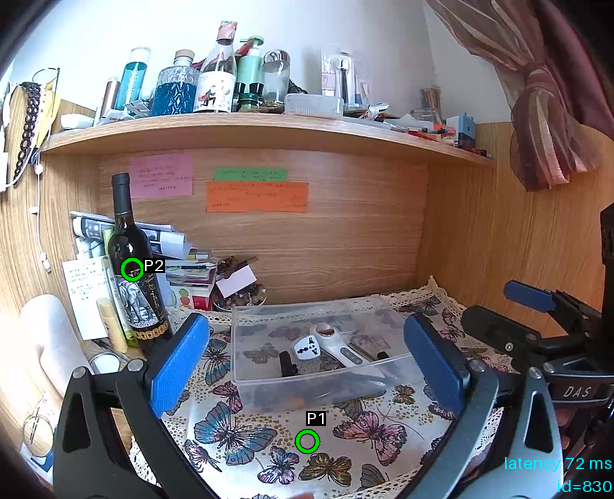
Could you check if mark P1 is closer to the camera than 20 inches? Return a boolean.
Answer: True
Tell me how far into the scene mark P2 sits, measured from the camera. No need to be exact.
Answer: 10 inches.
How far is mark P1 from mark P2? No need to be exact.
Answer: 12 inches.
